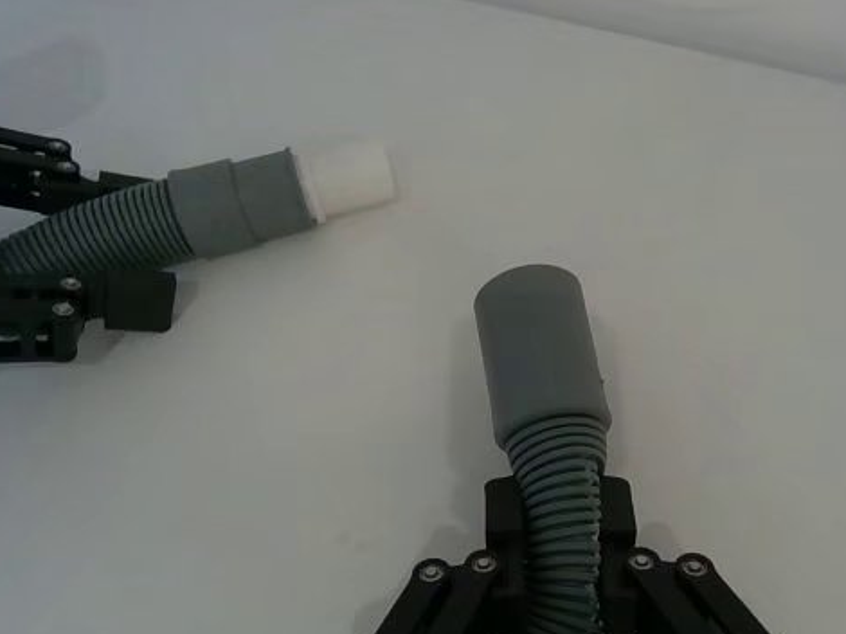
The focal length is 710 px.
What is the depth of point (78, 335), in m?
0.173
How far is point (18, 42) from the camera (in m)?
0.255
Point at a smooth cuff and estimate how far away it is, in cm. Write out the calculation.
Position in the image: (537, 343)
Endpoints: (483, 361), (593, 342)
Size in the image = sqrt((593 - 483)^2 + (361 - 342)^2) = 112 px
True size ≈ 2.7 cm
Distance = focal length * true size / size in the image = 710 * 2.7 / 112 = 17.1 cm
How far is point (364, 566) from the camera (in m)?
0.158
